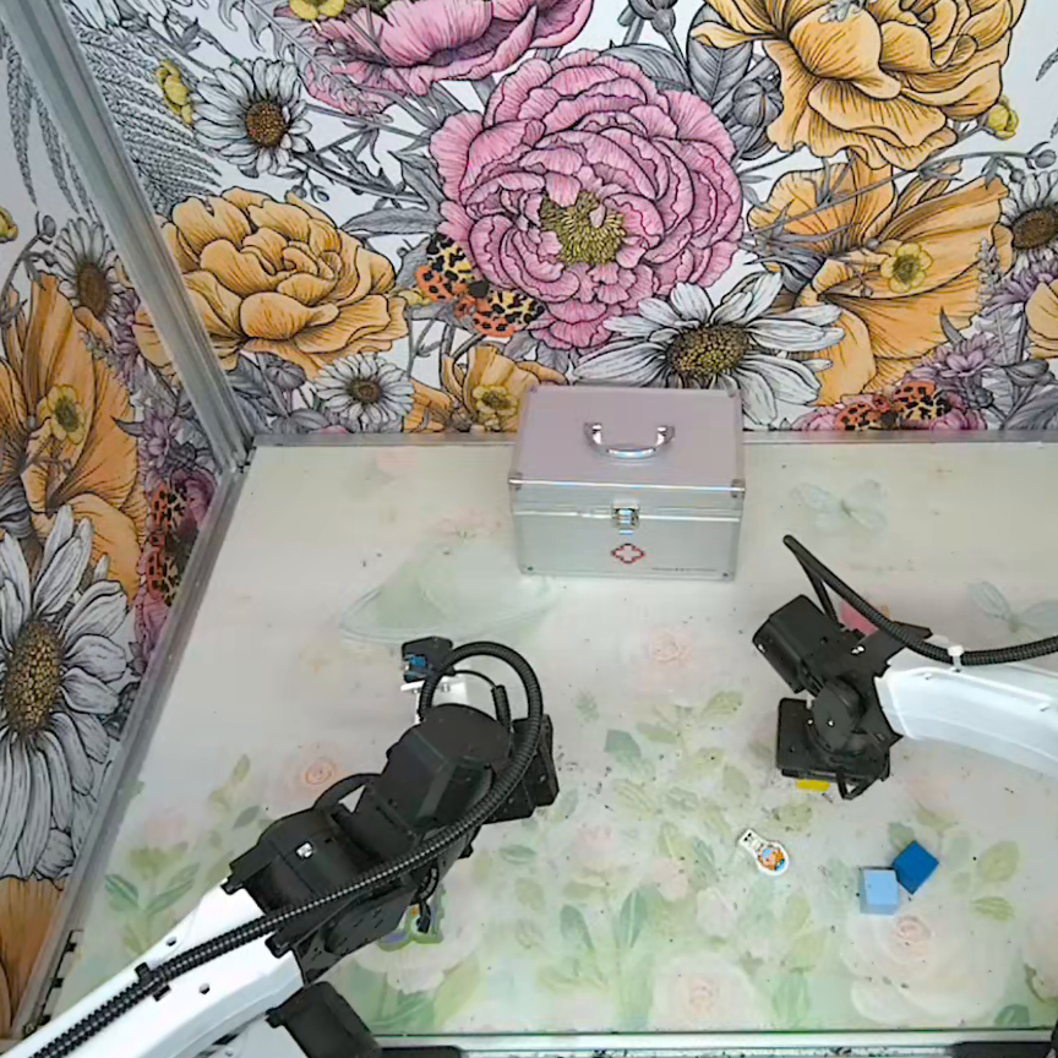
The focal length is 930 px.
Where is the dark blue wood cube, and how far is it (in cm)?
(912, 865), 85.6 cm
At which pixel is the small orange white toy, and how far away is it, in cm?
(770, 857), 86.9 cm
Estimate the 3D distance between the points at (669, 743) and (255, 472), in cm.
66.6
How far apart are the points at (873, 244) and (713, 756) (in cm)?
59.6
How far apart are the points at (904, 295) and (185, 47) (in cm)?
79.8
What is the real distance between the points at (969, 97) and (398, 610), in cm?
81.8
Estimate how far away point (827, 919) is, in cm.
85.1
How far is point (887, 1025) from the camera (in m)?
0.797
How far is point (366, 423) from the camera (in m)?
1.266
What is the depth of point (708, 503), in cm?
99.7
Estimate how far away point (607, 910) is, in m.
0.850
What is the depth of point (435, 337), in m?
1.152
